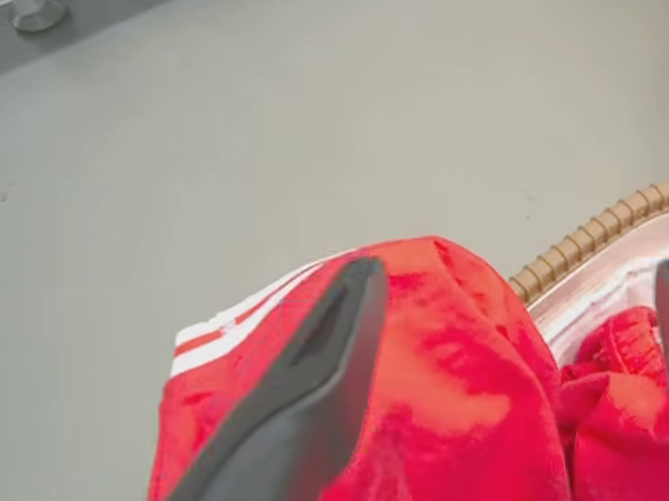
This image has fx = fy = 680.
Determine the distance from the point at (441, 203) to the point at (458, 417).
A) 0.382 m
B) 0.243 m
B) 0.243 m
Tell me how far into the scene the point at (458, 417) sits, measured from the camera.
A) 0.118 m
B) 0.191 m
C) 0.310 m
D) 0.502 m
B) 0.191 m
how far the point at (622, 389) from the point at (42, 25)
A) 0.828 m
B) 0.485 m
B) 0.485 m
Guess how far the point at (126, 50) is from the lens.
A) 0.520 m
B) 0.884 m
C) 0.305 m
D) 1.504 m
A) 0.520 m
